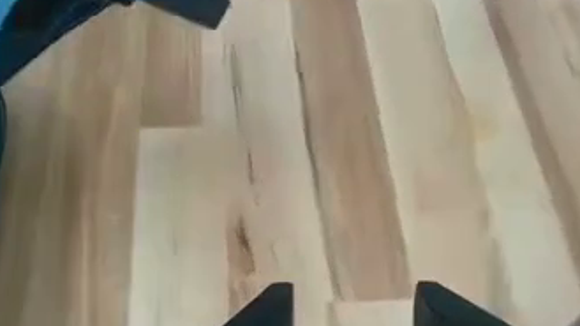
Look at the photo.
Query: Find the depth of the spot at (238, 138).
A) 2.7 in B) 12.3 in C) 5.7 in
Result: B
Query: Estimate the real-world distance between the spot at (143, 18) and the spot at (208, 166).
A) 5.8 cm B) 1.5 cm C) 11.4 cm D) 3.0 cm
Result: C
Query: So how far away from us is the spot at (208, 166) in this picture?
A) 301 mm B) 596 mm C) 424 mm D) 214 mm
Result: A
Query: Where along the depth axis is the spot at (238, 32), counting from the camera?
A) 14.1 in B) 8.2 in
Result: A
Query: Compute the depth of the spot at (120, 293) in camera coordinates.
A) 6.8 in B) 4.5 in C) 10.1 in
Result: C
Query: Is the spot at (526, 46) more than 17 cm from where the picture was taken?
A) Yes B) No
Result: A
